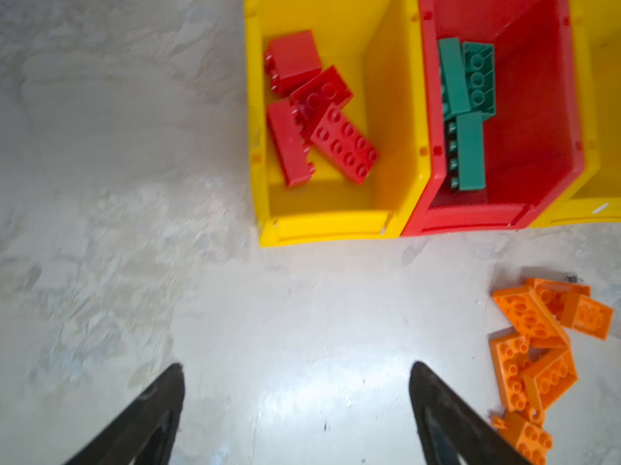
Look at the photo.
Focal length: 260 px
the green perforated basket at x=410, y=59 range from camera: green perforated basket not visible
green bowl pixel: not in the image
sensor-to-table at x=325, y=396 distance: 0.249 metres
